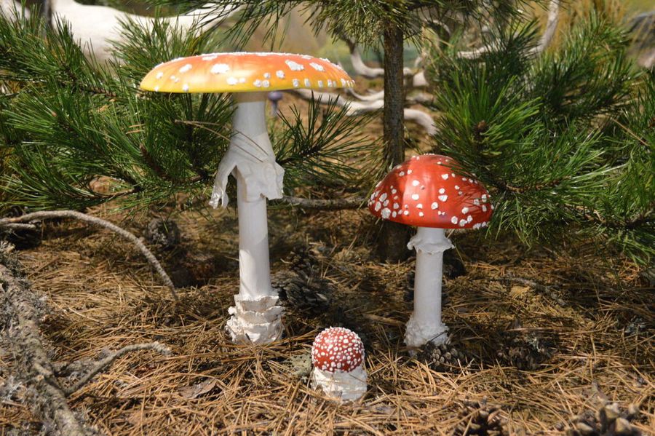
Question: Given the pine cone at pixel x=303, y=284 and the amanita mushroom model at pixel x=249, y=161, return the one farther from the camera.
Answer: My answer is the pine cone.

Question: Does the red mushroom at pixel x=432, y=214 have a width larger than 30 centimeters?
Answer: No.

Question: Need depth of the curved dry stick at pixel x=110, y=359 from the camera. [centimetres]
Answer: I'd estimate 63.9 centimeters.

